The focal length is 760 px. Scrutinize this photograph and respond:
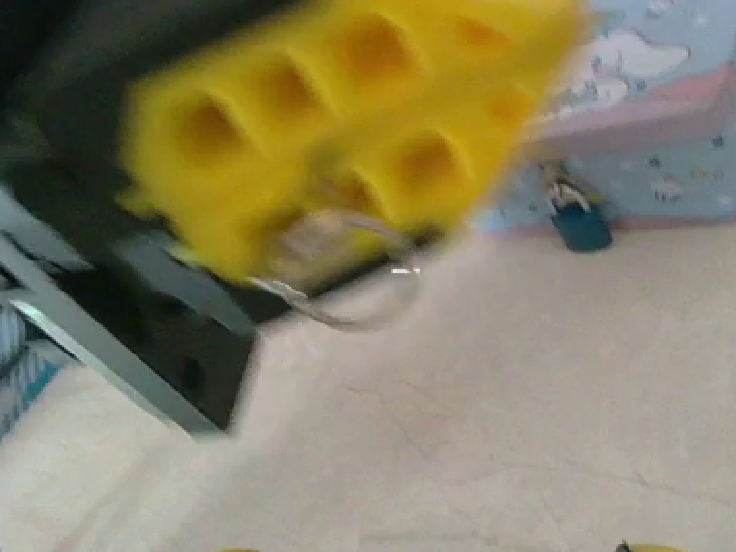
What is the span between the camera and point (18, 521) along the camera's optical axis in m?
0.58

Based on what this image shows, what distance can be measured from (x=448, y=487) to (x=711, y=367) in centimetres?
13.3

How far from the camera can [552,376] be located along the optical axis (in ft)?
1.18

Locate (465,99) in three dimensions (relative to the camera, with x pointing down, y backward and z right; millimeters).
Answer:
(-23, -102, 13)

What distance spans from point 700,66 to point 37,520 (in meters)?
0.53

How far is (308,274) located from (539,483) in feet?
0.81

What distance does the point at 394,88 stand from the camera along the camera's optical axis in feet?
0.33

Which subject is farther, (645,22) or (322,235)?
(645,22)

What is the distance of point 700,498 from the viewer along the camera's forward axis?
0.923ft

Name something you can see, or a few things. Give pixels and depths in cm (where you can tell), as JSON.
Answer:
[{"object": "pale blue tin", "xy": [678, 88], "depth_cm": 31.6}, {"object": "thin metal ring", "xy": [336, 285]}, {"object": "tiny teal-green padlock", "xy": [585, 227], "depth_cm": 38.1}]

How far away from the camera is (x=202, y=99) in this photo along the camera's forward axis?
0.10m

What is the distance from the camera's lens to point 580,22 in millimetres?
98

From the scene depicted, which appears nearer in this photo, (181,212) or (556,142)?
(181,212)

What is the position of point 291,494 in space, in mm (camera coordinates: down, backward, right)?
(121, -420, -42)

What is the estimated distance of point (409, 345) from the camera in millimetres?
436

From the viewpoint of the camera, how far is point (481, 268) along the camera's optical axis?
43.8 cm

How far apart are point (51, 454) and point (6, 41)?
0.56m

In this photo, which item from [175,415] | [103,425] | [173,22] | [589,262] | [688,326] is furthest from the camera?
[103,425]
